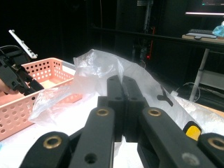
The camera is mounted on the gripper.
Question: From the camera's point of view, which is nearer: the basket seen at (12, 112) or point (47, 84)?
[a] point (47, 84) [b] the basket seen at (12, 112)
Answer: [b] the basket seen at (12, 112)

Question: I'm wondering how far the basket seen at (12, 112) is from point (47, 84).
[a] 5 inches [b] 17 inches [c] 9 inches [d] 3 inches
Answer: [c] 9 inches

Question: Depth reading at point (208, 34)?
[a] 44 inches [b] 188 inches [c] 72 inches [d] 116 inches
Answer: [a] 44 inches

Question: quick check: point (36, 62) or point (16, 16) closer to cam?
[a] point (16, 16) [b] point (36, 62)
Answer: [b] point (36, 62)

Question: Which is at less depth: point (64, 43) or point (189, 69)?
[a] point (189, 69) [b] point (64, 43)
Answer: [b] point (64, 43)

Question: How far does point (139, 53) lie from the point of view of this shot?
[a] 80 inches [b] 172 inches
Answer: [a] 80 inches

